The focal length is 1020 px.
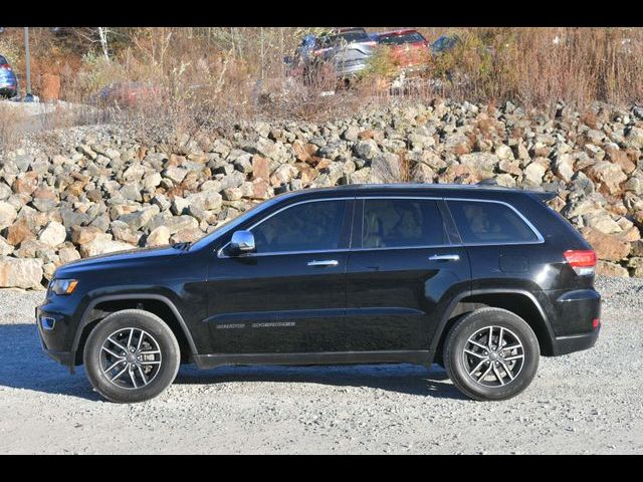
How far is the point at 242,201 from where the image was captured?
17.7 meters

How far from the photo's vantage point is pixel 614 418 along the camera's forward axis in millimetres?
7348

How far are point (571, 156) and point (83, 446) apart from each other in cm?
1461

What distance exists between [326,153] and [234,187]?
2304 mm

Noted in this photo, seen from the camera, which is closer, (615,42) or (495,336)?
(495,336)

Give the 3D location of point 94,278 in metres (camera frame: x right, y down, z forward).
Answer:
(-1.79, 0.30, 8.08)

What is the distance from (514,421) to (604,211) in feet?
34.7

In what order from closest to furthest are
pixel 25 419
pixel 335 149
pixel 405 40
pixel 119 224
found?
pixel 25 419 < pixel 119 224 < pixel 335 149 < pixel 405 40

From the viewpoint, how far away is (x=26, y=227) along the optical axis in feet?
53.0

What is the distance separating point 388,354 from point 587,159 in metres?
12.6

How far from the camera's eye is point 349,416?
24.4 feet

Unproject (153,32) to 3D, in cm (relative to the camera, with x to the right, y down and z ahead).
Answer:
(-430, -532, 2611)

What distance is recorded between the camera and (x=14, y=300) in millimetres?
13148

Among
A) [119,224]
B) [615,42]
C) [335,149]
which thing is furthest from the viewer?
[615,42]

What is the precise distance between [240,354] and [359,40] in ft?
61.2

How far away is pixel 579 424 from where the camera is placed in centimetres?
717

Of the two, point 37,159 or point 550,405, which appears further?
point 37,159

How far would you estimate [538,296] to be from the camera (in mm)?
7941

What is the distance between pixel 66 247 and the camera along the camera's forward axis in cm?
1570

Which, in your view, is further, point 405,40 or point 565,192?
point 405,40

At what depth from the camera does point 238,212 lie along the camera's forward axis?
17.5 meters

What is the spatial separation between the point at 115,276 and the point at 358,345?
6.51 ft

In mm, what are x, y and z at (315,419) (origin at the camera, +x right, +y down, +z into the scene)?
(-40, 1285, 7371)
